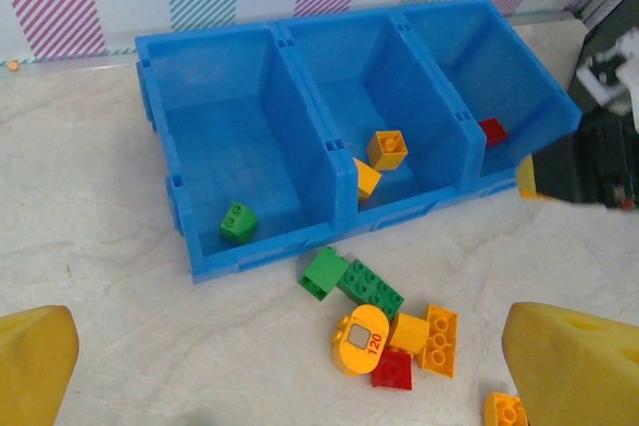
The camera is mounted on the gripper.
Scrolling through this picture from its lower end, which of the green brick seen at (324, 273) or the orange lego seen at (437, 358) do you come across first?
the orange lego
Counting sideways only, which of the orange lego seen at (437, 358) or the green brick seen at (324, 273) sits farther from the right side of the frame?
the green brick
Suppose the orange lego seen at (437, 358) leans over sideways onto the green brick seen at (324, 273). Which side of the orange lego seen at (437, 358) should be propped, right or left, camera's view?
left
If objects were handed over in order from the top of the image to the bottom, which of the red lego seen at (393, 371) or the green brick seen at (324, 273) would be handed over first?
the green brick
